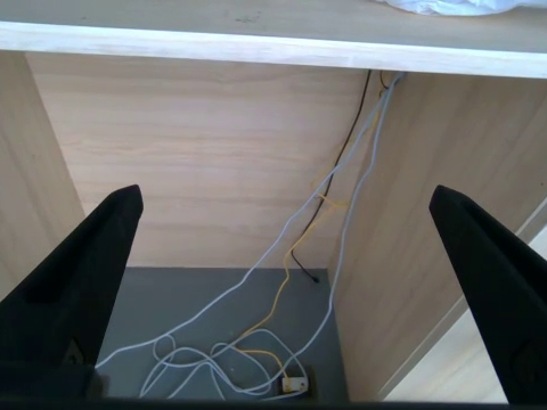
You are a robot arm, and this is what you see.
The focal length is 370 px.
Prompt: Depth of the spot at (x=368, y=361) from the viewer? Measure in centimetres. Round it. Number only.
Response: 90

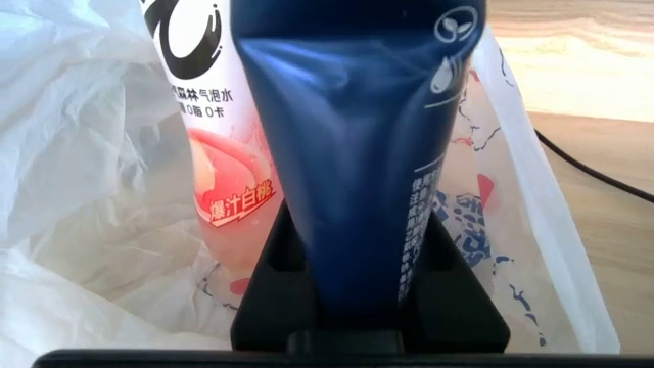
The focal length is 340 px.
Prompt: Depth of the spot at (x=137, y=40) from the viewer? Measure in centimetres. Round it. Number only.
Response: 14

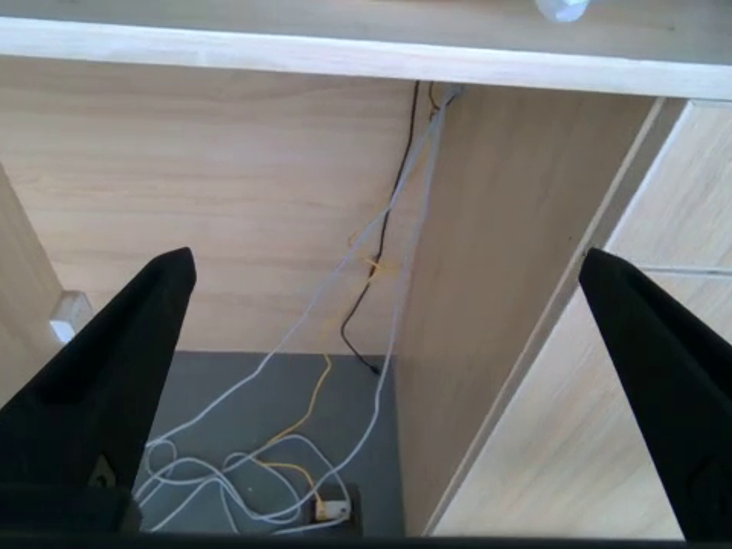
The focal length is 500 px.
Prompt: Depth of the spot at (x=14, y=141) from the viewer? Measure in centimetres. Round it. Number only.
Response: 83

